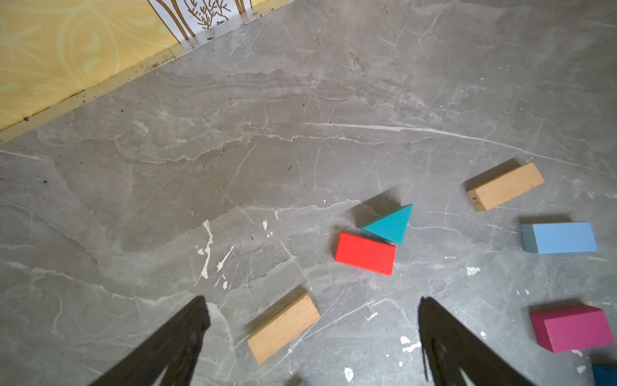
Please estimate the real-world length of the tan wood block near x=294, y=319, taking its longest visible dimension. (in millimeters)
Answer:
75mm.
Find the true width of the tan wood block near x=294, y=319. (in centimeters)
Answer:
2.7cm.
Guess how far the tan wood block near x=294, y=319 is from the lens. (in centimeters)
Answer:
21.7cm.
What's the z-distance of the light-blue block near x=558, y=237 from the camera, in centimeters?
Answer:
22.2cm.
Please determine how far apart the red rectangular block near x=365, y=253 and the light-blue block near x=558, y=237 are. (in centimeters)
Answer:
19.9cm.
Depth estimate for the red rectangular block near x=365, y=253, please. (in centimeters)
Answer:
22.5cm.
